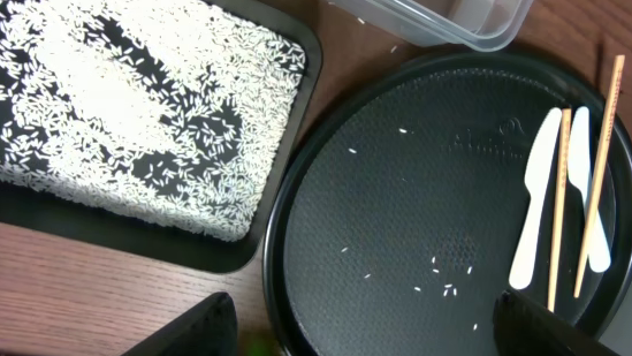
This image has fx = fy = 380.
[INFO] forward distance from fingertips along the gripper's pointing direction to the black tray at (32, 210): 148mm
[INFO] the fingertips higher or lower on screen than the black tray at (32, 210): lower
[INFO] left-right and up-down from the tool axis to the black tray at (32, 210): left by 230mm; down by 60mm
